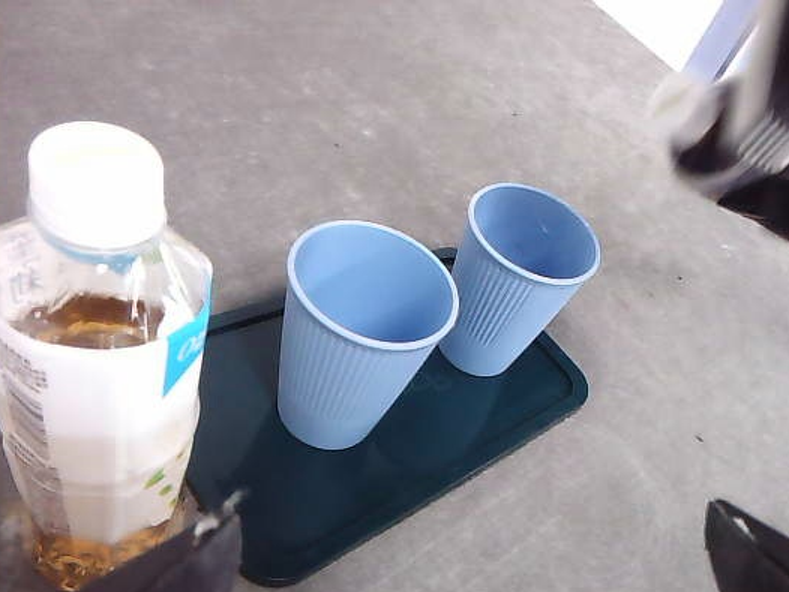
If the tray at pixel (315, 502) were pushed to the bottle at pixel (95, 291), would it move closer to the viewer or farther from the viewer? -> closer
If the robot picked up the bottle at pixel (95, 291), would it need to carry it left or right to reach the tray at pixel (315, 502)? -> right
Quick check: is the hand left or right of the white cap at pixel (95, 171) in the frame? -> right
